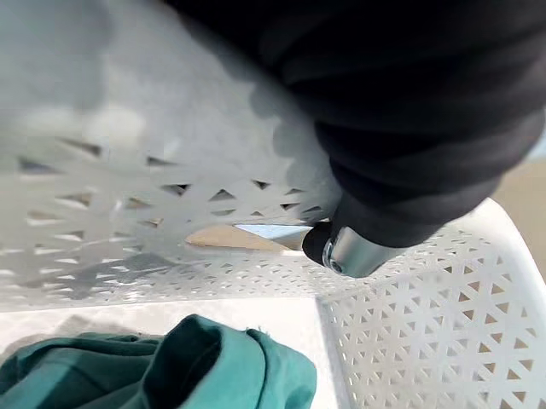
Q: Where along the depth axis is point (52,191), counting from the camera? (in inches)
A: 2.2 inches
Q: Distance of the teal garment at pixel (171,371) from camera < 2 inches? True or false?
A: false
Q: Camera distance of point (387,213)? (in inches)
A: 2.6 inches
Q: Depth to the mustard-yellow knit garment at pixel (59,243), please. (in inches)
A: I can't tell, because I don't see any mustard-yellow knit garment.
